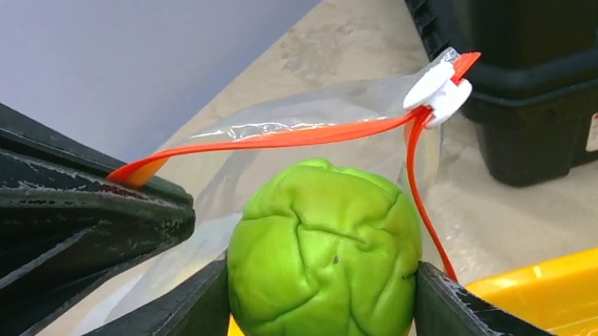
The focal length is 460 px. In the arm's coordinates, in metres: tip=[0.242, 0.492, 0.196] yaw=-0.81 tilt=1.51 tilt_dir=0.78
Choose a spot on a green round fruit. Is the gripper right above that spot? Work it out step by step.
Green round fruit: pixel (325, 265)
Where the gripper would land: (322, 273)
Gap right in the picture ≈ 0.007 m
Gap up in the picture ≈ -0.010 m
Picture right, in the arm's axes = (cos(yaw), sin(yaw)) = (cos(-0.81), sin(-0.81)) = (0.689, -0.724)
Picture up, in the arm's axes = (-sin(yaw), cos(yaw)) = (0.724, 0.689)
Move = gap right × picture right + gap up × picture up = 0.007 × (0.689, -0.724) + (-0.010) × (0.724, 0.689) = (-0.002, -0.012) m
Target = tip + move = (0.242, 0.492) + (-0.002, -0.012) = (0.240, 0.480) m
Length of the move = √((-0.002)² + (-0.012)²) = 0.012 m
Lined up (within 0.02 m)? 0.012 < 0.02, so yes
